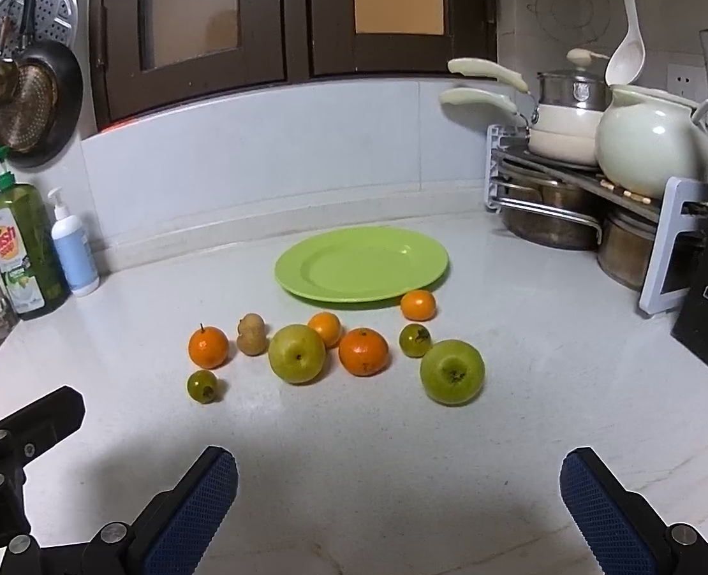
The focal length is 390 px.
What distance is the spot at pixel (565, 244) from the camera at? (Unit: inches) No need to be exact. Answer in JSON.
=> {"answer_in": 21}
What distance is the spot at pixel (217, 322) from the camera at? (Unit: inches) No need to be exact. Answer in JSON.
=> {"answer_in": 17}
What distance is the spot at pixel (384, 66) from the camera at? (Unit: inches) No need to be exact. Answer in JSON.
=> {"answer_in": 25}
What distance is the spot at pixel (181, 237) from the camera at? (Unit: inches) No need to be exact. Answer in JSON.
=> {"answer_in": 25}
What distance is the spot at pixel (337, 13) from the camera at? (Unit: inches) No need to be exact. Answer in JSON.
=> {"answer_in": 23}
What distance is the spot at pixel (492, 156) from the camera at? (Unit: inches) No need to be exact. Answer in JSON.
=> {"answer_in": 25}
